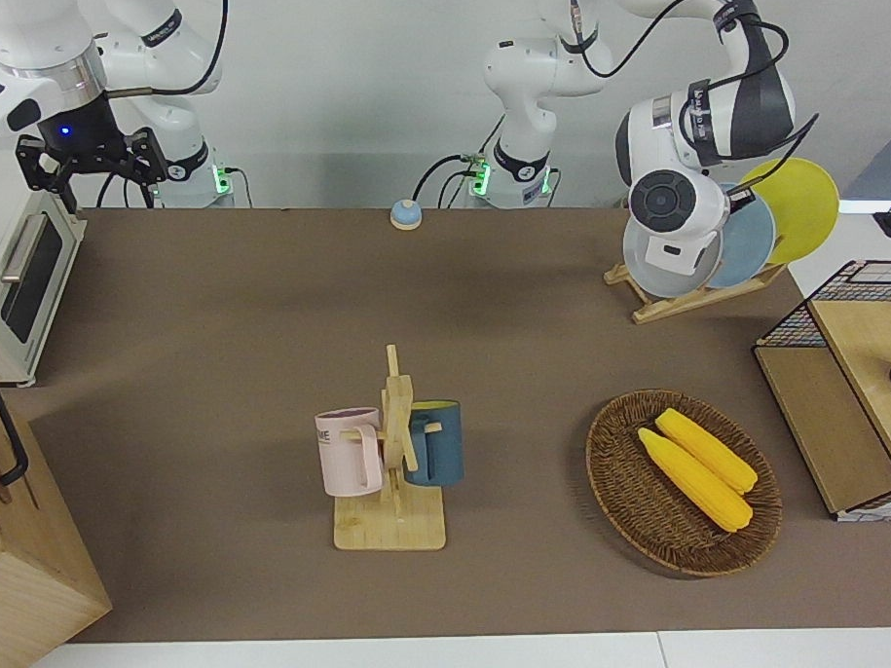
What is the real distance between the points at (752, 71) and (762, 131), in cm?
6.9
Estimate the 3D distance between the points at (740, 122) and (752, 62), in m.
0.070
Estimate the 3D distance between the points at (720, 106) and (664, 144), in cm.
6.5
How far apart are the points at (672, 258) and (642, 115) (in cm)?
20.9
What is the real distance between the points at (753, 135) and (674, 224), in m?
0.121
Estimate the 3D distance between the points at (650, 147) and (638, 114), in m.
0.052
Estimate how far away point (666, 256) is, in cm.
82.5
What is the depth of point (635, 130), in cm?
72.6
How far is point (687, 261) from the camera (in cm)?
80.8
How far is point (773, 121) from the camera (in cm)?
64.6
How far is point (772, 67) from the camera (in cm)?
65.4
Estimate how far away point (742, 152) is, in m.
0.682
